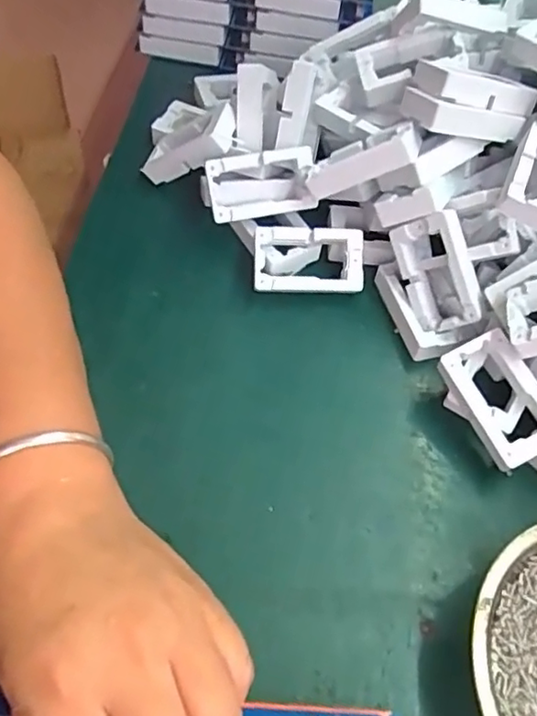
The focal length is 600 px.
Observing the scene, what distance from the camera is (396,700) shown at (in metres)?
0.27

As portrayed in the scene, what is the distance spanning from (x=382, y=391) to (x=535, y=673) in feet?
0.52

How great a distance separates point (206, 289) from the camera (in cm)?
38.7

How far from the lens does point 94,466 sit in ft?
0.86

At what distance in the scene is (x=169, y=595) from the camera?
0.740 feet

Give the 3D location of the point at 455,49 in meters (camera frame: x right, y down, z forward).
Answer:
(0.122, -0.201, 0.375)

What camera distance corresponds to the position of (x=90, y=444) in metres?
0.27

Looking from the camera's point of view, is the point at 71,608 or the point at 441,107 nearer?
the point at 71,608

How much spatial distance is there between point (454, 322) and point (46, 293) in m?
0.23

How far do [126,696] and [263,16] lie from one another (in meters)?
0.49

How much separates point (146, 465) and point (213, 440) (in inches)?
1.47

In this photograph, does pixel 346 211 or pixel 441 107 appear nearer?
pixel 441 107

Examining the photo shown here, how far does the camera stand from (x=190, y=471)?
319 millimetres

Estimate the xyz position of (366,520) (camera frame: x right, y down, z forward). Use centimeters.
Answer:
(5.0, 8.3, 31.2)

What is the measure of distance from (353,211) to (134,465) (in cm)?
22.7

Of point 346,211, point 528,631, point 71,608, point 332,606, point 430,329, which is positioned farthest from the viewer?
point 346,211

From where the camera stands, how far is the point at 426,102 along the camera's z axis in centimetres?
34.1

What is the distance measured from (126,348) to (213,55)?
30.2cm

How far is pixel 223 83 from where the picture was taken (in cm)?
48.0

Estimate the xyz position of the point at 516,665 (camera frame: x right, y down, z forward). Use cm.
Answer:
(10.4, 12.9, 25.6)

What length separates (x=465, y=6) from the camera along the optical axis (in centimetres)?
39.0

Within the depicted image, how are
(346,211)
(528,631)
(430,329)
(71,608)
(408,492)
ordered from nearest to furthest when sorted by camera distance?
(71,608) < (528,631) < (408,492) < (430,329) < (346,211)

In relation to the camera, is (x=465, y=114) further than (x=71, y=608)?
Yes
